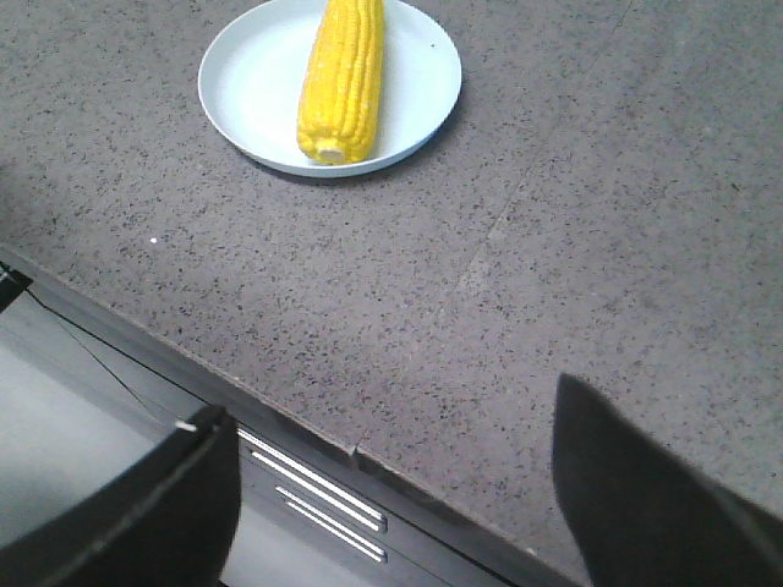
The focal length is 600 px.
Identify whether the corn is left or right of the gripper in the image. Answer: left
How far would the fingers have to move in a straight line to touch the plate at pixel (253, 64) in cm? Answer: 40.1 centimetres
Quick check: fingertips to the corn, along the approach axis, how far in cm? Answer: 29.4 centimetres
